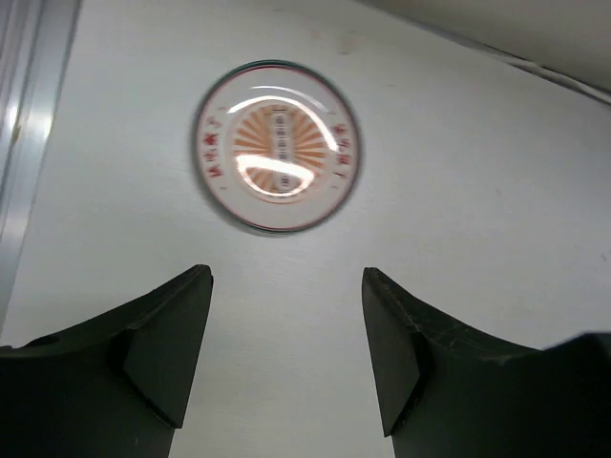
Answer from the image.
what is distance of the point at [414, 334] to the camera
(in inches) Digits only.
3

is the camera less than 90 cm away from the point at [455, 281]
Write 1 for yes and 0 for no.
1

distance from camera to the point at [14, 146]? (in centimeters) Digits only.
34

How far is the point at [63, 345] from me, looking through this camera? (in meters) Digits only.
0.07

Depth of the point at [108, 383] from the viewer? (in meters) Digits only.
0.07

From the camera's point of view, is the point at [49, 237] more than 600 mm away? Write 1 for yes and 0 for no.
0

